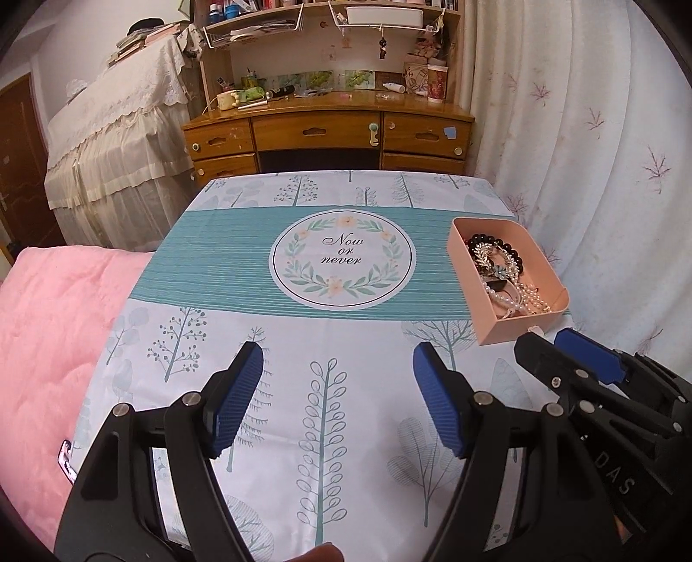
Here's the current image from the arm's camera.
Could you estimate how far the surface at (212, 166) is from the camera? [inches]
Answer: About 40.4 in
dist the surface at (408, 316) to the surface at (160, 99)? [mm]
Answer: About 1362 mm
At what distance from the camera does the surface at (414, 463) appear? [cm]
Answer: About 18.3 cm
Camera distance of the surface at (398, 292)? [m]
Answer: About 0.319 m
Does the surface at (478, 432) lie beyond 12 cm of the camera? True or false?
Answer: False
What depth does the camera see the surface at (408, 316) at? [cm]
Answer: About 29.4 cm
